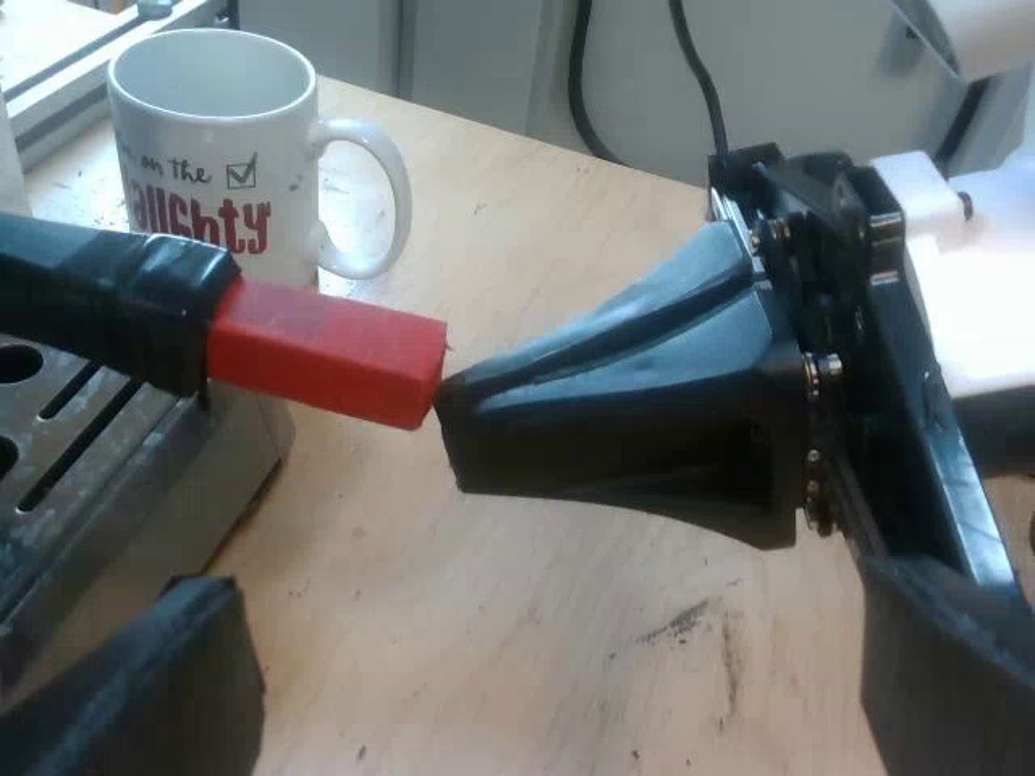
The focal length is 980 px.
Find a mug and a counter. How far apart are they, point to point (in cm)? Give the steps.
Mug: pixel (217, 152), depth ≈ 37.9 cm
Counter: pixel (647, 694), depth ≈ 32.7 cm
Gap in the image plane ≈ 25.0 cm
Depth gap = 37.9 - 32.7 = 5.2 cm
Straight-line distance = √(gap in the image plane² + depth gap²) = √(25.0² + 5.2²) = 25.5 cm
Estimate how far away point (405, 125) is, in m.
0.584
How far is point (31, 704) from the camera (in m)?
0.088
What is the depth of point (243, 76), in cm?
43.4
